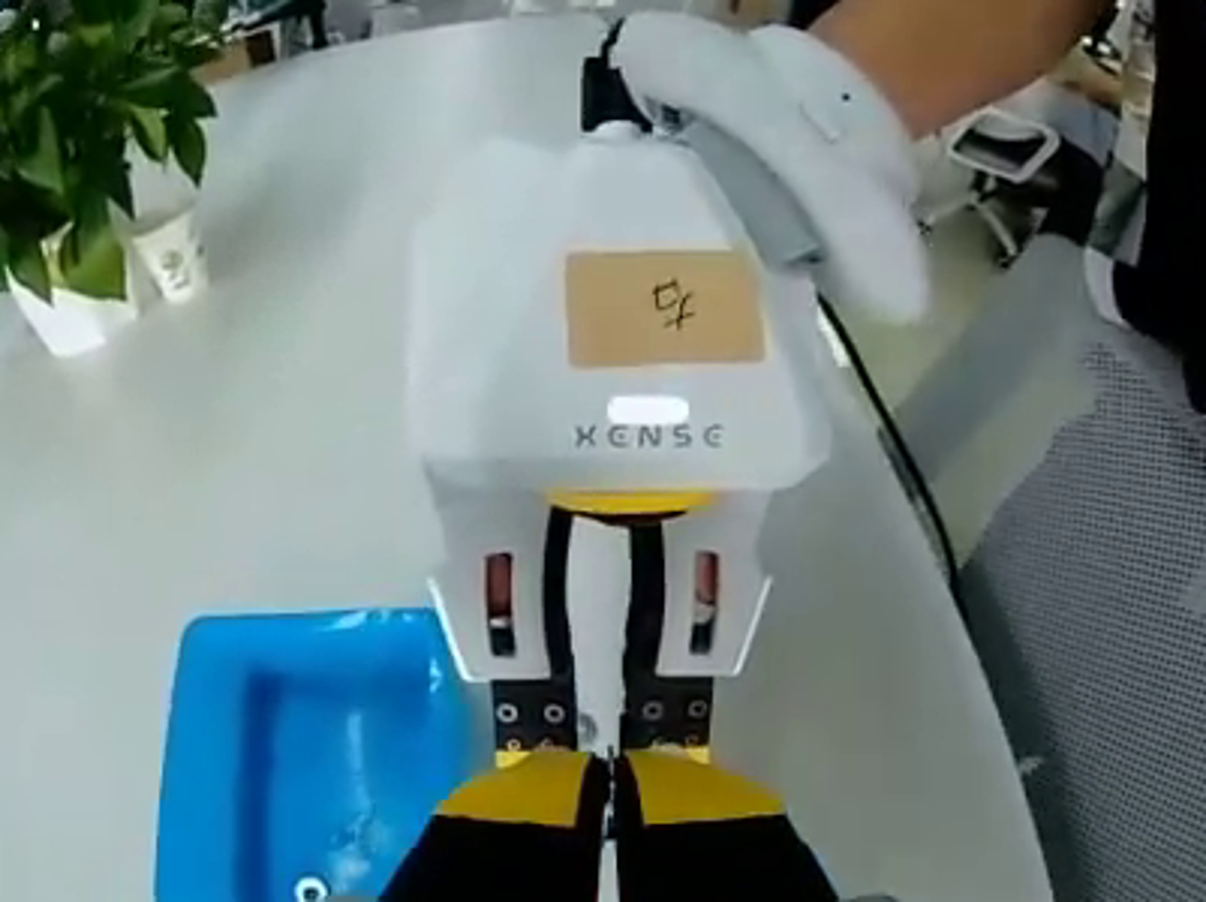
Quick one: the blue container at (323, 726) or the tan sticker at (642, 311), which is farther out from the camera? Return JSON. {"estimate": "blue container"}
